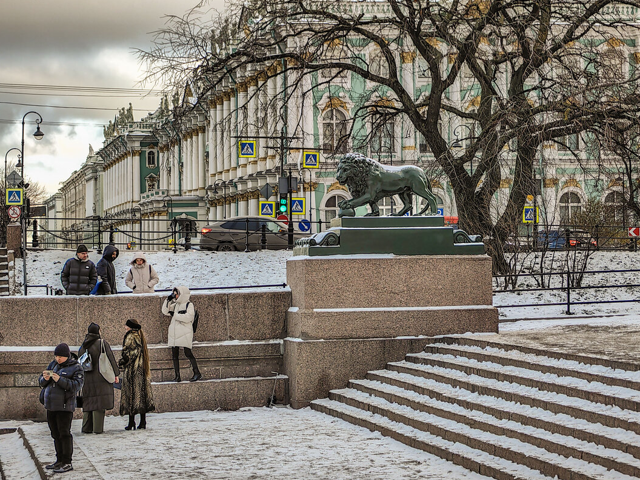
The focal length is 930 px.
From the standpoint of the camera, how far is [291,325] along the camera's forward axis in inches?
524

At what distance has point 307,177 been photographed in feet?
171

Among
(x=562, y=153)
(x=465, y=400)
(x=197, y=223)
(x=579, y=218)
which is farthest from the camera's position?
(x=197, y=223)

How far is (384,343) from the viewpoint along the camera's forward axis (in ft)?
42.3

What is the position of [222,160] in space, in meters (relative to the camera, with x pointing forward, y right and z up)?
(67.69, -7.14, 5.81)

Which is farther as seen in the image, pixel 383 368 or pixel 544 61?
pixel 544 61

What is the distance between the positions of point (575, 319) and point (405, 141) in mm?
36274

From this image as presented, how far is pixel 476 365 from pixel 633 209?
15780 millimetres

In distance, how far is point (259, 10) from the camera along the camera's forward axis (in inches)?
823

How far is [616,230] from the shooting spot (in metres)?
35.1

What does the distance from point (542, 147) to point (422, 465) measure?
44.2 feet

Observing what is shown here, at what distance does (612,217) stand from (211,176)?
4217 cm

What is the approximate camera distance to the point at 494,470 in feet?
25.9

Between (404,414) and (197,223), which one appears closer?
(404,414)

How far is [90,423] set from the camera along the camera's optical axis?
37.1 ft

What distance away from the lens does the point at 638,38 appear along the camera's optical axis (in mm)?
49115

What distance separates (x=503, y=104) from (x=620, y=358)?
11.7 metres

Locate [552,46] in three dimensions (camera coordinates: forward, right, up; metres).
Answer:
(20.90, 5.23, 4.36)

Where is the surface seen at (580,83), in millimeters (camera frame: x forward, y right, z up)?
(19319, 5431, 3261)

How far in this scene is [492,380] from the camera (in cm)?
1044

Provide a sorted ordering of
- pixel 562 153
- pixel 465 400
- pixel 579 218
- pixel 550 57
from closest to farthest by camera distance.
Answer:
pixel 465 400
pixel 550 57
pixel 579 218
pixel 562 153

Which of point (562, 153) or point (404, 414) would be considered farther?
point (562, 153)

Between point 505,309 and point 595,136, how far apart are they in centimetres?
462
